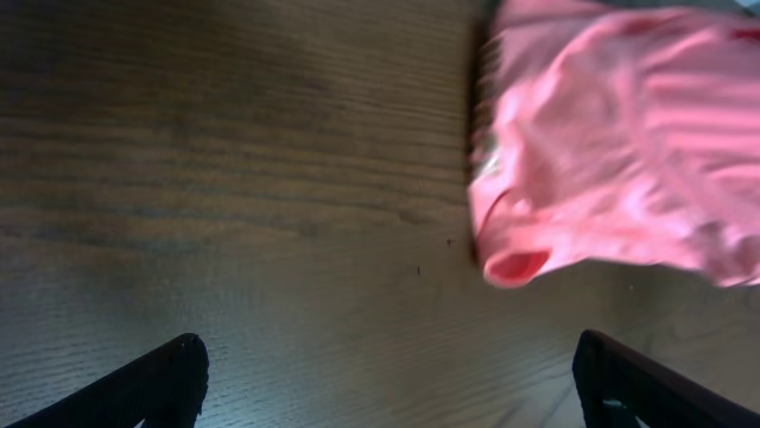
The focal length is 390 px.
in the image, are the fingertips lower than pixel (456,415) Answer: no
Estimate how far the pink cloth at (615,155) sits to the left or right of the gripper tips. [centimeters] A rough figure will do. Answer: right 19cm
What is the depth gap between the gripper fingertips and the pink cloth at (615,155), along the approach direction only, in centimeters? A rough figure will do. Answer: 24cm
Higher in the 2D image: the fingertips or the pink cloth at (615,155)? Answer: the pink cloth at (615,155)
